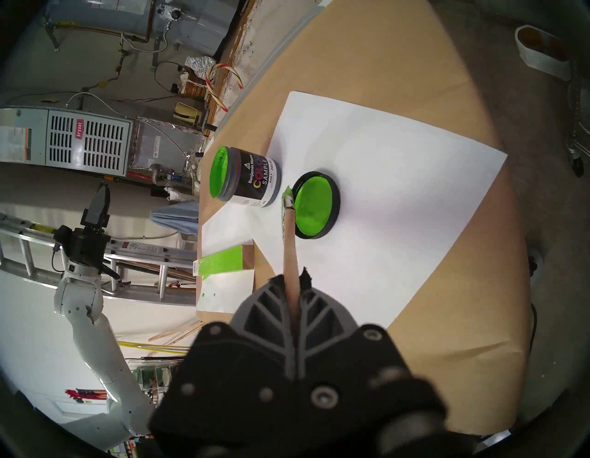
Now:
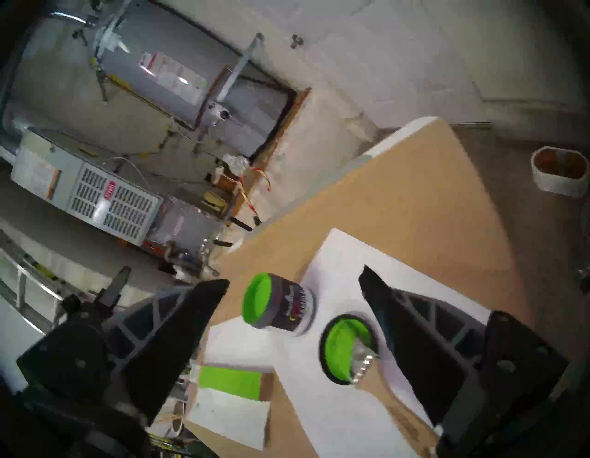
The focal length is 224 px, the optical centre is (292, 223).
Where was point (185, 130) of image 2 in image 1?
[138, 44]
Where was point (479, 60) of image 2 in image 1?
out of view
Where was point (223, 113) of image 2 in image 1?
[175, 13]
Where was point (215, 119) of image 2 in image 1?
[167, 21]
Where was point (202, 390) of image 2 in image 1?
[204, 282]
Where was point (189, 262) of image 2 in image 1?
[179, 182]
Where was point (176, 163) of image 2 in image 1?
[138, 82]
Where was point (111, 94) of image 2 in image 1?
[61, 39]
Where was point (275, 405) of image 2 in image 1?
[258, 270]
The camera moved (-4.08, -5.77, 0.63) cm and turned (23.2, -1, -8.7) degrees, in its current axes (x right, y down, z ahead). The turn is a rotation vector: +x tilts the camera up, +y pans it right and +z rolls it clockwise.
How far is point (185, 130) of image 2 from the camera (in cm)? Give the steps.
Match in image 1: (138, 44)
Lens distortion: too large to triangulate
Depth ≈ 181.0 cm
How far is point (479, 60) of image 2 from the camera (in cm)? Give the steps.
Match in image 1: out of view, so can't triangulate
Depth ≈ 62.7 cm
